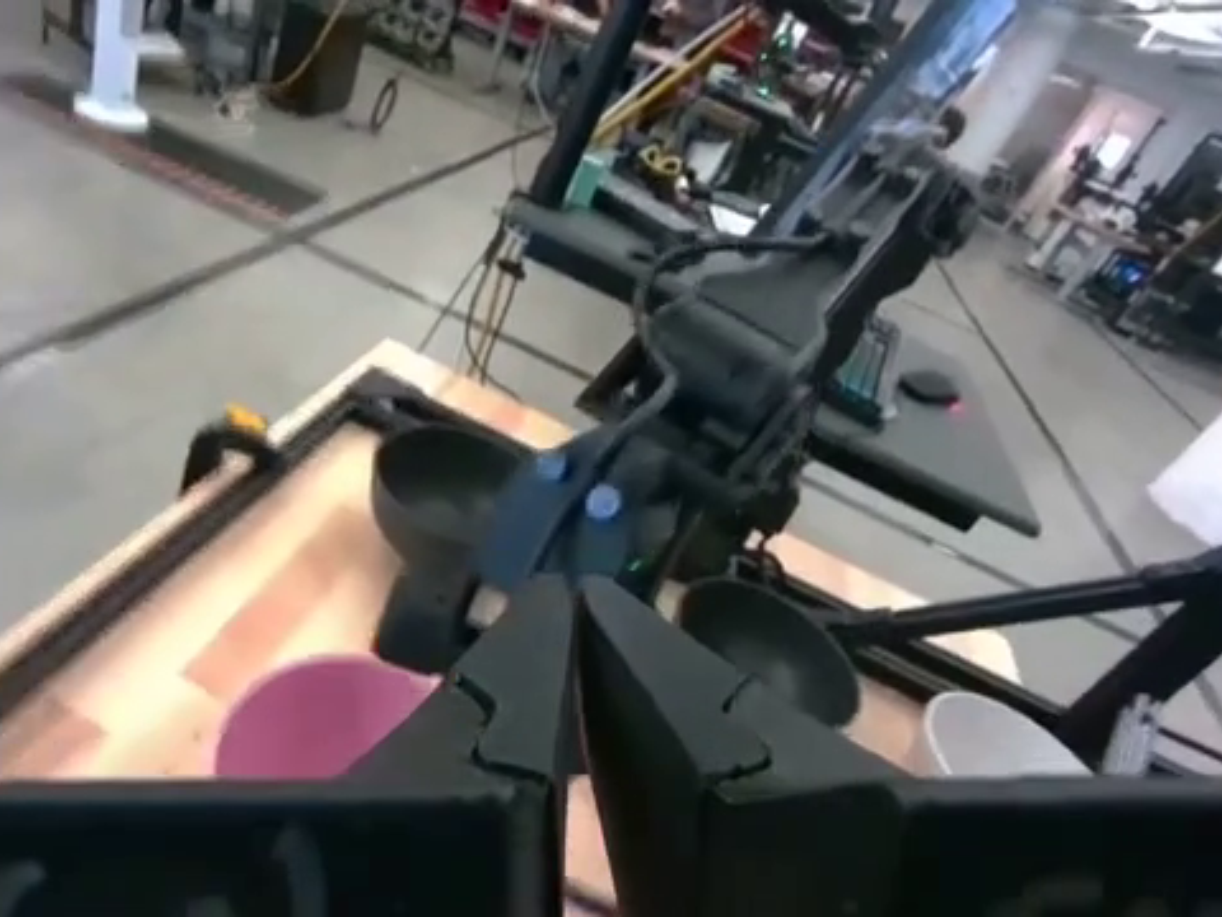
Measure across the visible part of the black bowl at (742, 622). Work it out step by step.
Physical span ≈ 14.4 cm
Opposite edges: (693, 587), (859, 700)
Span in the image = √((859 − 693)² + (700 − 587)²) = 201 px
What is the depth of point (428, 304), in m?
2.997
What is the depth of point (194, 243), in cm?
278.9
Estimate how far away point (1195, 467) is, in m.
3.580
